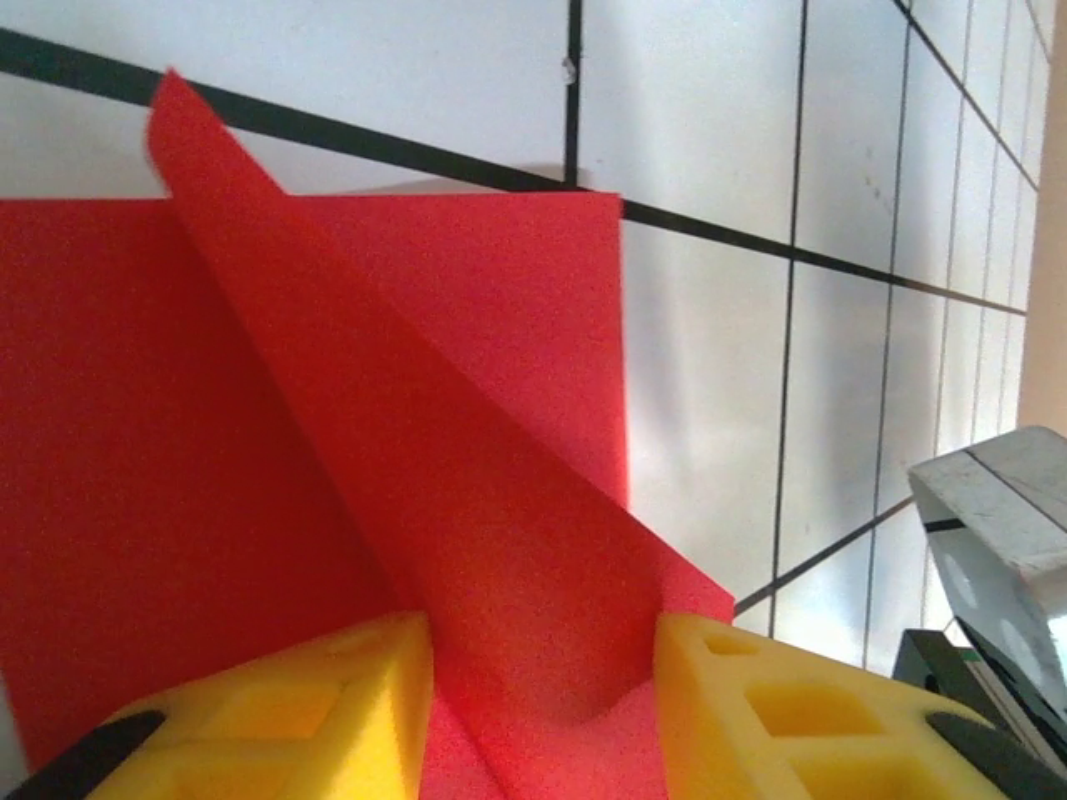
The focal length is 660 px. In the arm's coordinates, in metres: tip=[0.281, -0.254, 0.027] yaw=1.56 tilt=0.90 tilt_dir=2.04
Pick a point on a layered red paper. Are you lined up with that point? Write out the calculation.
Layered red paper: pixel (297, 417)
Where the gripper would land if lowered vertically: (540, 643)
Offset right in the image ~ -0.027 m
Offset up in the image ~ 0.034 m
Image right, in the arm's axes = (cos(yaw), sin(yaw)) = (cos(1.56), sin(1.56)) = (0.011, 1.000)
Image up, in the arm's axes = (-sin(yaw), cos(yaw)) = (-1.000, 0.011)
Move = offset right * image right + offset up * image up = -0.027 * (0.011, 1.000) + 0.034 * (-1.000, 0.011) = (-0.034, -0.027) m
New position = tip + move = (0.281, -0.254) + (-0.034, -0.027) = (0.247, -0.281) m
Distance to move = sqrt((-0.034)**2 + (-0.027)**2) = 0.043 m
Lined up (within 0.02 m)? 0.043 >= 0.02, so no
